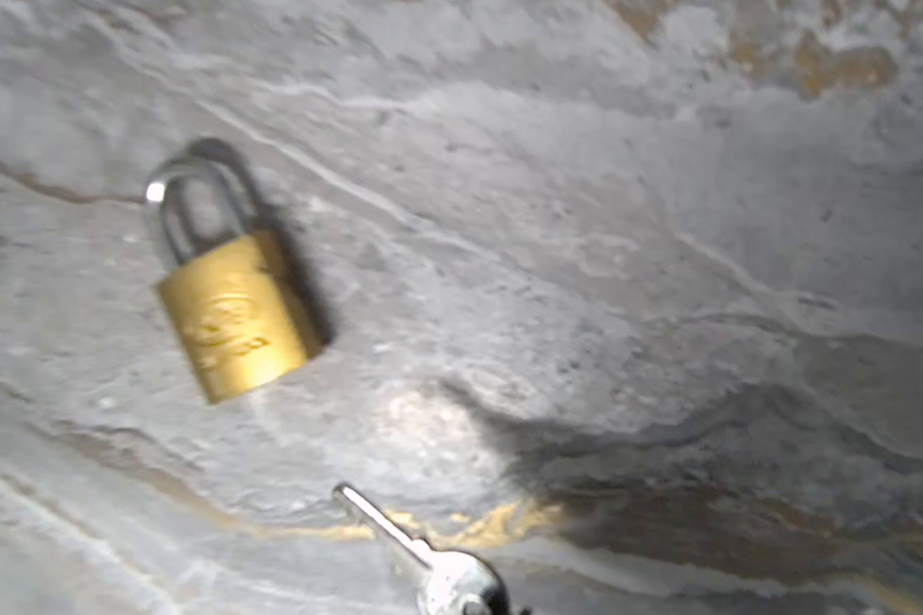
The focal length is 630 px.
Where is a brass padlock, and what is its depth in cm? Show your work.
Location: (239, 318)
Edges: (173, 160), (268, 382)
Size in the image = √((268 − 173)² + (382 − 160)²) = 241 px
True size ≈ 4.4 cm
Distance from the camera = focal length × true size / size in the image = 630 × 4.4 / 241 = 11.5 cm
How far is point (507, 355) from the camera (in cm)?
11.2
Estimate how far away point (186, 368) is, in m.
0.133
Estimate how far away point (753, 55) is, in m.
0.092
